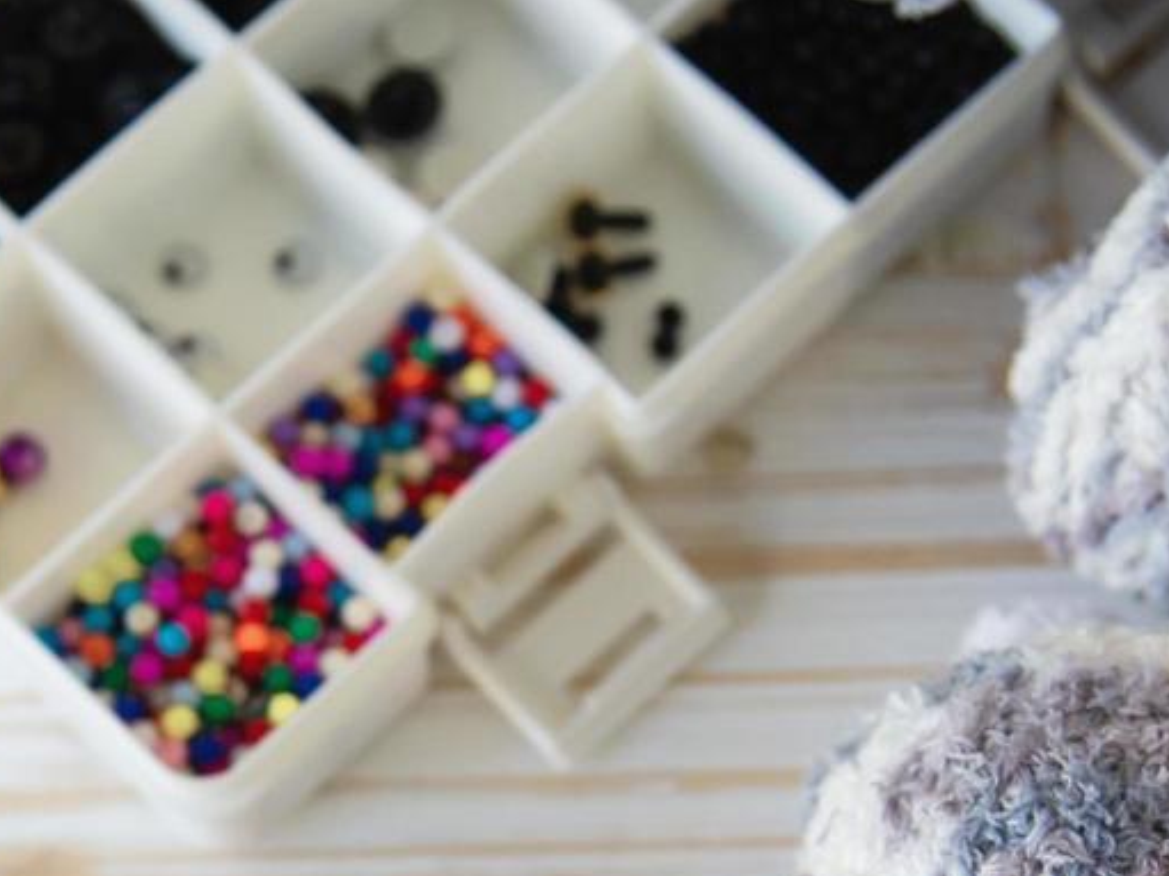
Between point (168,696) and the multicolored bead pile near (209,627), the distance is 1.0 cm.
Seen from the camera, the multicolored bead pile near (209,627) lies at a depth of 45.9 cm.
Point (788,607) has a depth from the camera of 47.0 cm.
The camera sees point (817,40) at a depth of 46.3 cm.
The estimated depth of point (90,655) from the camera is 45.9 cm.
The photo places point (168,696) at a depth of 45.8 cm.
